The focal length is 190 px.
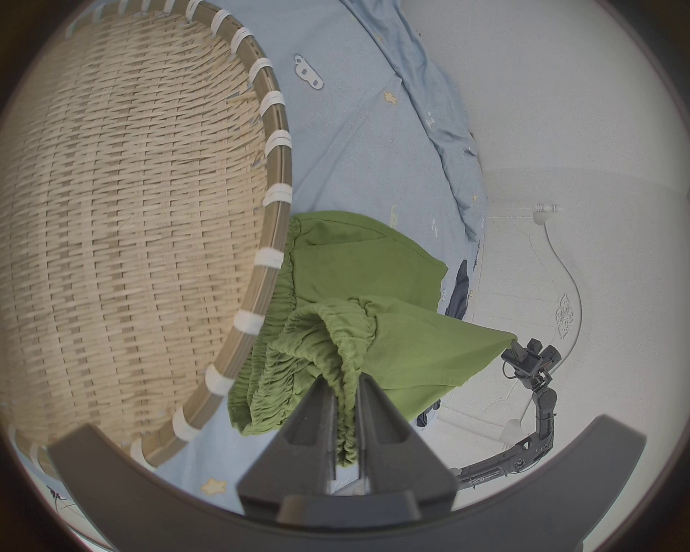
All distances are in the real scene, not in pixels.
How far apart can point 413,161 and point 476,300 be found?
36.60 inches

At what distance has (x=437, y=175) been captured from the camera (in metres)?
0.43

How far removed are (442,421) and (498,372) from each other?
0.38 m

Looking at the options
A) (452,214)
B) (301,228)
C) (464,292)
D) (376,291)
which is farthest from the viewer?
(464,292)

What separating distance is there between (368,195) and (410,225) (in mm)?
130

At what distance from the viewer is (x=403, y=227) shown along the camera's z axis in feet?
1.02

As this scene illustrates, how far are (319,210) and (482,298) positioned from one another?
109.4 cm

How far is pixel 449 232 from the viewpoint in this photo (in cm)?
53.2

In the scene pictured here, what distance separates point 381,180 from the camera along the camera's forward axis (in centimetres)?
25.5

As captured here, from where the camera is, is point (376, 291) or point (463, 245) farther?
point (463, 245)

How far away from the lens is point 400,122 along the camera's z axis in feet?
0.94

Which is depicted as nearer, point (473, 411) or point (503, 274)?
point (473, 411)

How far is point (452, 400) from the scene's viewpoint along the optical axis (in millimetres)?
779

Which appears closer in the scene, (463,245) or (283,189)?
(283,189)

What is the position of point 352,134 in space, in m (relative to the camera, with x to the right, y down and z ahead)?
(0.009, -0.181, 0.203)

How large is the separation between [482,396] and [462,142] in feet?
3.60

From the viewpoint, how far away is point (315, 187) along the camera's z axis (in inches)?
6.93

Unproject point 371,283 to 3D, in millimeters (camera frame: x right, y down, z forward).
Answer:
(34, 9, 237)

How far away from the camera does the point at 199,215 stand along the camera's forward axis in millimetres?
96

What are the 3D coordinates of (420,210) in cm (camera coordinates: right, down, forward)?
(15.6, -13.7, 35.7)

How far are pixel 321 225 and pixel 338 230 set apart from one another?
0.96 inches

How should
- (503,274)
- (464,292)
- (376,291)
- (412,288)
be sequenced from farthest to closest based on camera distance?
(503,274) → (464,292) → (412,288) → (376,291)

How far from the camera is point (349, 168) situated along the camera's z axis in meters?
0.21
